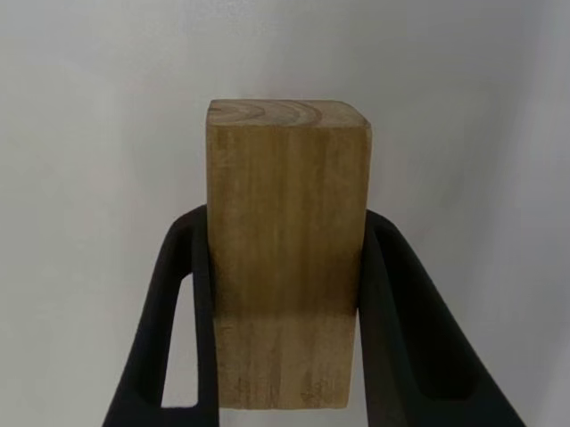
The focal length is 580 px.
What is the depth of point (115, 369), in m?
0.175
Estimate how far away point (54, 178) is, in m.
0.156
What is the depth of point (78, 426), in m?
0.183
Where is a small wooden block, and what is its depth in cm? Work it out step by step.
Pixel: (289, 146)
Opposite edges: (210, 254), (359, 254)
Span in the image = 359 - 210 = 149 px
Physical span ≈ 2.9 cm
Distance from the camera = focal length × physical span / span in the image = 580 × 2.9 / 149 = 11.3 cm
